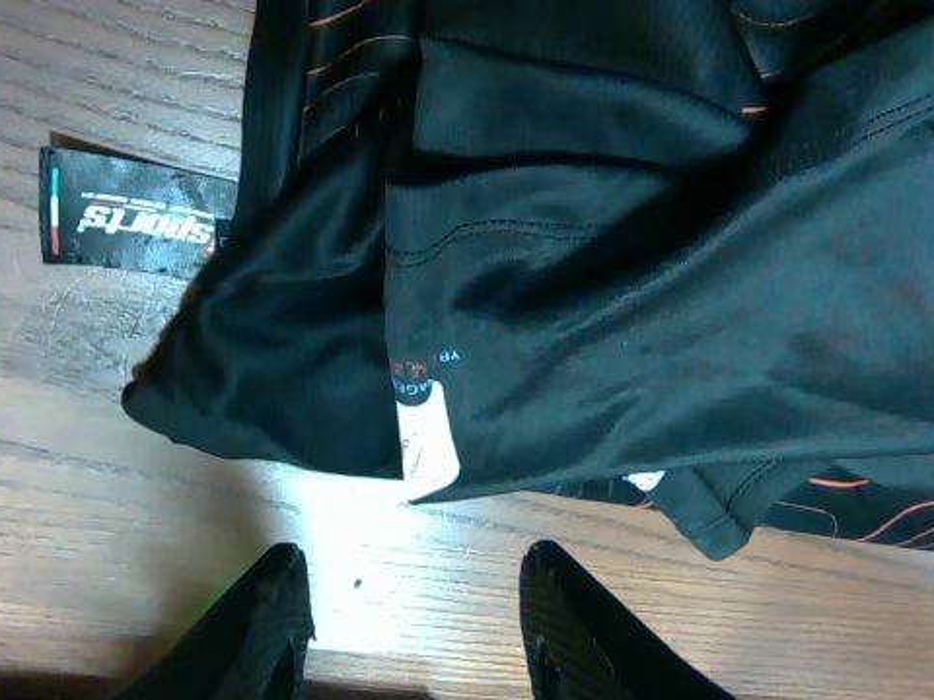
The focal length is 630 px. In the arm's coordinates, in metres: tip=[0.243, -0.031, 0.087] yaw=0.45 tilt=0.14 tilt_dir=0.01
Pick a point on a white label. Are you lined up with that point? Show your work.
White label: at (429, 426)
Where the gripper would land: (370, 315)
Offset right in the image ≈ 0.014 m
Offset up in the image ≈ -0.030 m
Image right, in the arm's axes = (cos(yaw), sin(yaw)) = (cos(0.45), sin(0.45)) = (0.900, 0.435)
Image up, in the arm's axes = (-sin(yaw), cos(yaw)) = (-0.435, 0.900)
Move = offset right · image right + offset up · image up = 0.014 · (0.900, 0.435) + (-0.030) · (-0.435, 0.900) = (0.026, -0.021) m
Target = tip + move = (0.243, -0.031) + (0.026, -0.021) = (0.269, -0.052) m
Distance to move = √(0.026² + (-0.021)²) = 0.033 m
Lined up (within 0.02 m)? 0.033 ≥ 0.02, so no
